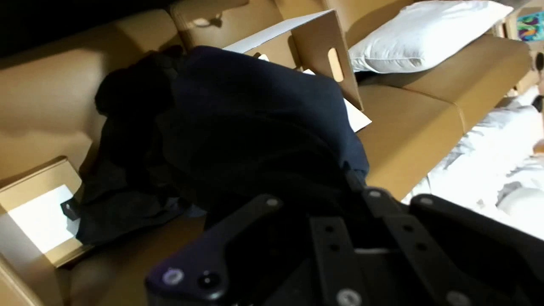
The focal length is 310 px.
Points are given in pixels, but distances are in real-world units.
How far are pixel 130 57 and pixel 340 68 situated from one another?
0.600m

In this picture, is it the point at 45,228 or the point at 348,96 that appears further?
the point at 348,96

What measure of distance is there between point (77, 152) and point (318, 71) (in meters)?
0.748

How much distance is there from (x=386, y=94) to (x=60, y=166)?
3.300 ft

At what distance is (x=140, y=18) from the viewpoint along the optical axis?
886 mm

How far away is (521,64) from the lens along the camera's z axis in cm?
114.3

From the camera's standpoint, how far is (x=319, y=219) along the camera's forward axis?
103 mm

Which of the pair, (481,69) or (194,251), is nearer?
(194,251)

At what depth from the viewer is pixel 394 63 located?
1.122 metres

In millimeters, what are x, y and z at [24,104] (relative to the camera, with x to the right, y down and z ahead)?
(-582, -114, 727)

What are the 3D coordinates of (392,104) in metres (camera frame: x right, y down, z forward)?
(0.395, -0.164, 1.042)

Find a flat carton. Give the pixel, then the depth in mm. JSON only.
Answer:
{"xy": [46, 179], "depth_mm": 721}

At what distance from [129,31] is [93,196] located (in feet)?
1.494

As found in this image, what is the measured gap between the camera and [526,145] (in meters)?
1.469

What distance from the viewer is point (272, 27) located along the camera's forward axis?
38.03 inches

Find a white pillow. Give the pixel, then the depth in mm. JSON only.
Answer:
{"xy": [429, 35], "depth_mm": 1091}

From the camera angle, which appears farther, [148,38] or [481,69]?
[481,69]

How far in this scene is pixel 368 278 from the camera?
8.5 centimetres

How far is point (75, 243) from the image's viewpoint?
2.509ft
